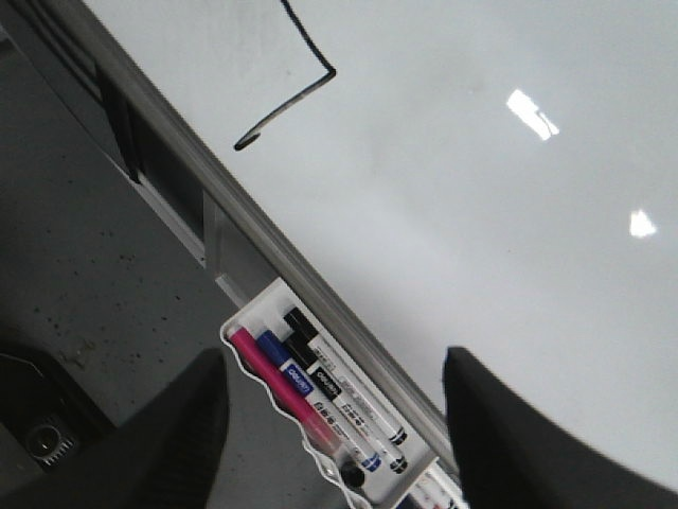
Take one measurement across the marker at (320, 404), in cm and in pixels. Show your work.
True size ~ 14.4 cm
Edges: (260, 335), (376, 468)
Size in pixels = sqrt((376 - 260)**2 + (468 - 335)**2) = 176 px
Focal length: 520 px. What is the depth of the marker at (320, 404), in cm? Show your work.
Distance from the camera = focal length * true size / size in pixels = 520 * 14.4 / 176 = 42.5 cm
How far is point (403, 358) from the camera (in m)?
0.296
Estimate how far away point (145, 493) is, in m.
0.072
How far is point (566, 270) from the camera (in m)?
0.246
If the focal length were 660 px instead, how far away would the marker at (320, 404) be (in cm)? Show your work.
Distance from the camera = focal length * true size / size in pixels = 660 * 14.4 / 176 = 54.0 cm
